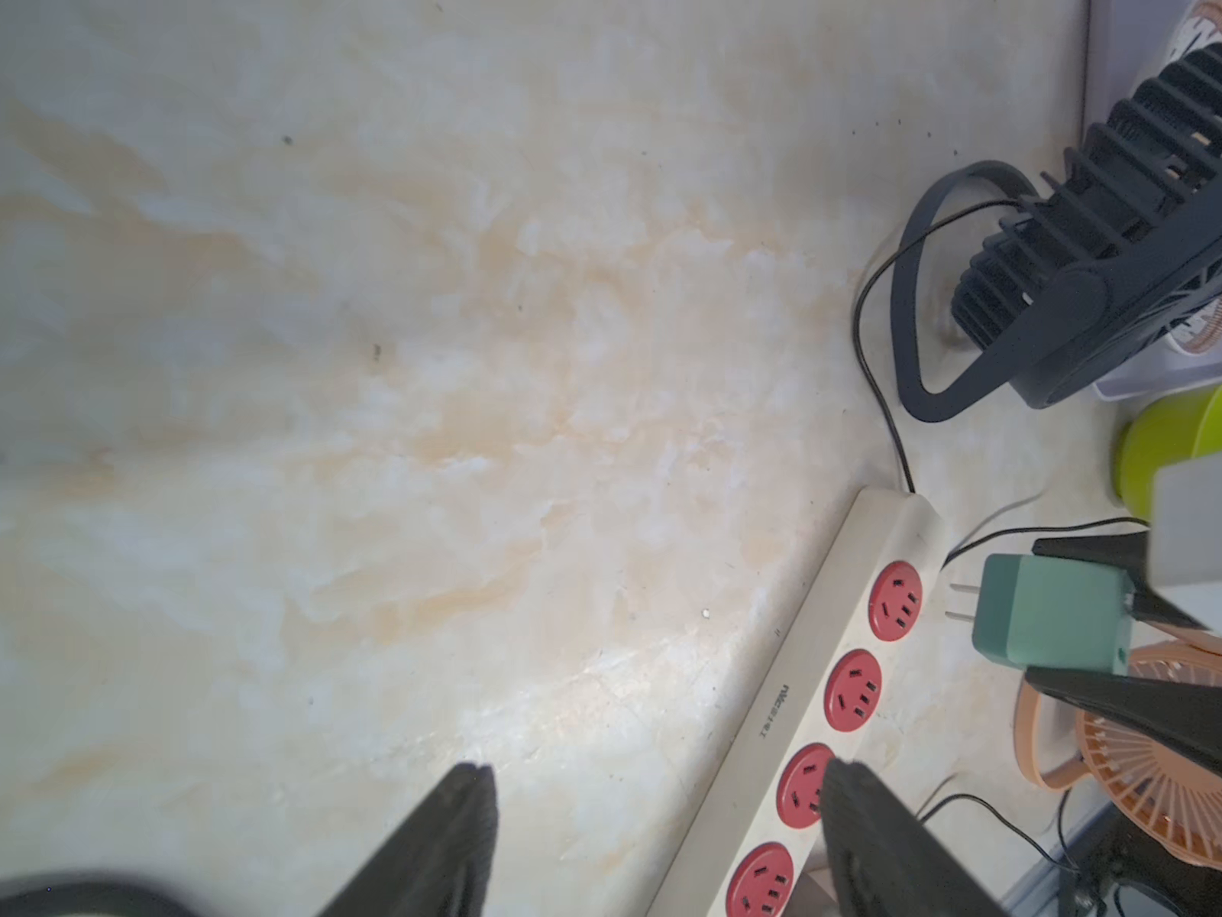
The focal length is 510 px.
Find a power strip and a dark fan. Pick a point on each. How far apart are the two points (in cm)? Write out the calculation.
Power strip: at (751, 835), depth ≈ 21.6 cm
Dark fan: at (1220, 160), depth ≈ 17.3 cm
Gap in the image plane ≈ 28.3 cm
Depth gap = 21.6 − 17.3 = 4.3 cm
Distance = √(gap in the image plane² + depth gap²) = √(28.3² + 4.3²) = 28.6 cm
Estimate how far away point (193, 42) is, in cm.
12.9
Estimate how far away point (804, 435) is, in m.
0.242
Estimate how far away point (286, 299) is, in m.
0.144
